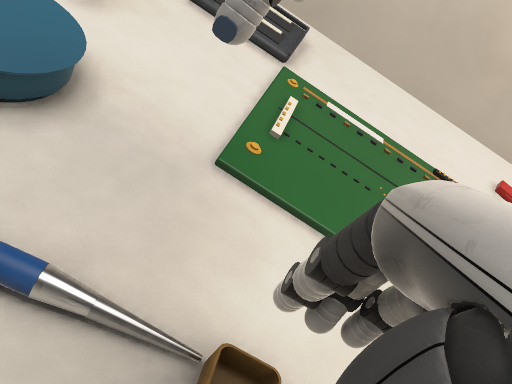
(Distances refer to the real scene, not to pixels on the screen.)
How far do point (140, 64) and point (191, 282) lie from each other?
33.3cm

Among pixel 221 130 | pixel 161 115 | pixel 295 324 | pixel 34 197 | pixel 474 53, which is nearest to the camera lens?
pixel 34 197

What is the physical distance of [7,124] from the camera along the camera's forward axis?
41.1 centimetres

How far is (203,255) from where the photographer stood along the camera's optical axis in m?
0.421

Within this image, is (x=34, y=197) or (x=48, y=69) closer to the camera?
(x=34, y=197)

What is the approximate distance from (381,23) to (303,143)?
1440mm

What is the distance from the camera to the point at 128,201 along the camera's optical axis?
1.379 ft

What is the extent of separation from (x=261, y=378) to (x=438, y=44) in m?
1.832

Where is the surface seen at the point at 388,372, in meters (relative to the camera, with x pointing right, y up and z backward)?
(0.029, -0.039, -0.098)

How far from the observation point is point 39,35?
1.487 ft

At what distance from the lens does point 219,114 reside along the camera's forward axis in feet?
1.991

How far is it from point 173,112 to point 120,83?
7.1 cm

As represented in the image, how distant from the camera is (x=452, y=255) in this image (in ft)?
0.365

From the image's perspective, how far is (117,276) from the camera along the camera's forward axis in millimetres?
360

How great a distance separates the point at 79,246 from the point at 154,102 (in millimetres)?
244

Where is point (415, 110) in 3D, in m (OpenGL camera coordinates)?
(0.375, 0.192, -1.055)

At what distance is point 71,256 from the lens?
1.155ft

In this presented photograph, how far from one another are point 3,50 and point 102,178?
0.146 meters

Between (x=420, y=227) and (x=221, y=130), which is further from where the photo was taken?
(x=221, y=130)

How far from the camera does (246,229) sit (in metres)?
0.476

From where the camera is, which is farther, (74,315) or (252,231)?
(252,231)

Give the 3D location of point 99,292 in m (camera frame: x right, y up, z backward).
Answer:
(-0.120, -0.077, -0.343)

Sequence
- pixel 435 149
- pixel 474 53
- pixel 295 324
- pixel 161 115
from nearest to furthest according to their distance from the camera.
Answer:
pixel 295 324 < pixel 161 115 < pixel 435 149 < pixel 474 53
